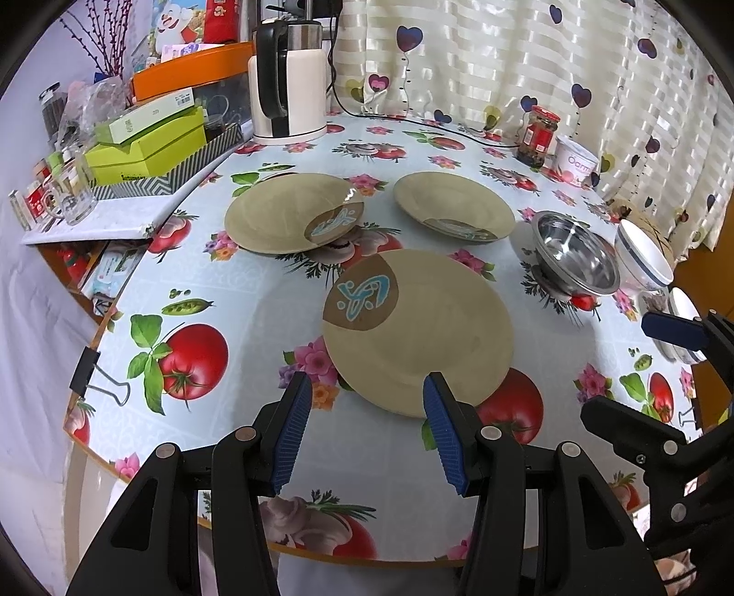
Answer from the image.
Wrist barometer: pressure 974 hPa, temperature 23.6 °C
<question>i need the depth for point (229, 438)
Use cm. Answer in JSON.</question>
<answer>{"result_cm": 7.2}</answer>
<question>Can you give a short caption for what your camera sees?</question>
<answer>Plates and bowls on a patterned table</answer>
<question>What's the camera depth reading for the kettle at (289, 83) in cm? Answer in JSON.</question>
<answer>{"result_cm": 33.6}</answer>
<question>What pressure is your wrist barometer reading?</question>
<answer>974 hPa</answer>
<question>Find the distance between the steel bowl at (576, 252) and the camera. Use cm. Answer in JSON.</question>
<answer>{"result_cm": 27.0}</answer>
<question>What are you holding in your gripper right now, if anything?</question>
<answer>Nothing, the gripper is empty</answer>
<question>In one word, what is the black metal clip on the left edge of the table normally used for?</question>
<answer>Clamping</answer>
